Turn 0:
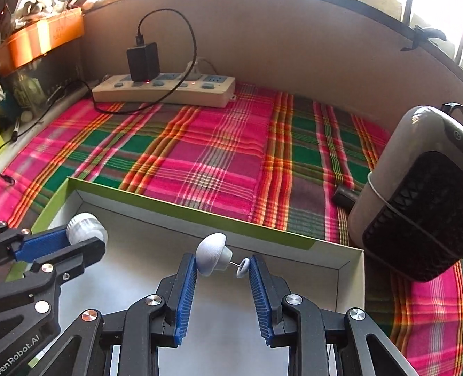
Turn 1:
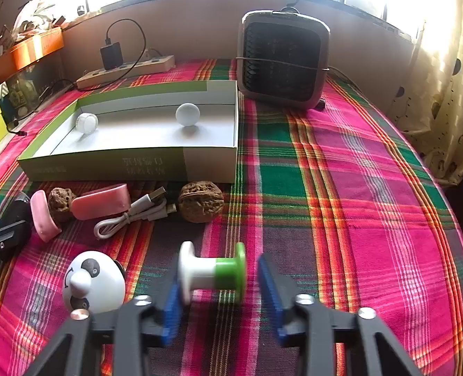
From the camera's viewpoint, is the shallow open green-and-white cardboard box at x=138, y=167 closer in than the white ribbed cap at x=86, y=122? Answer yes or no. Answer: yes
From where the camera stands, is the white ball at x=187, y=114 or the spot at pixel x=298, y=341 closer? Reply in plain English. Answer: That would be the spot at pixel x=298, y=341.
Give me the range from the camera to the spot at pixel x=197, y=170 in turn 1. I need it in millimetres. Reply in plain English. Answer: It's 158 mm away.
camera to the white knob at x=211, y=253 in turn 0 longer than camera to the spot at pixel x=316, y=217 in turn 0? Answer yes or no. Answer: no
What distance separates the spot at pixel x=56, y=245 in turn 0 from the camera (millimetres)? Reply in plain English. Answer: 105 mm or so.
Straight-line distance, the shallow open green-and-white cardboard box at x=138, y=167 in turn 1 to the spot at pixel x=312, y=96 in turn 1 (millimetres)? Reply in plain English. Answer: Around 218 mm.
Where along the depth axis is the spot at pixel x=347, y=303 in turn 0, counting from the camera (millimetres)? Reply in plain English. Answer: Its depth is about 113 mm.
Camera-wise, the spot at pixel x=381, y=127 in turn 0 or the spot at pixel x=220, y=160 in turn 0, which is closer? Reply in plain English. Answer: It's the spot at pixel x=220, y=160 in turn 0.
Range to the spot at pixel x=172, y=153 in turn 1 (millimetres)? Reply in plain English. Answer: Around 146 mm.
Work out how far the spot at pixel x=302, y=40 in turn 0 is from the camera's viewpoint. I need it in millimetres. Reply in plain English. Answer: That's 285 mm.
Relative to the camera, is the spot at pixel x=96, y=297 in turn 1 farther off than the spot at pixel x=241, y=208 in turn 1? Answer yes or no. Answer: no
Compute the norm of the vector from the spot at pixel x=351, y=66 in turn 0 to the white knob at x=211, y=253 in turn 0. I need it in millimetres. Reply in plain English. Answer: I'd say 375 mm.
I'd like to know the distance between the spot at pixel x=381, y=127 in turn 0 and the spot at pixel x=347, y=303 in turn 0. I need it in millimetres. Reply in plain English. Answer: About 356 mm apart.
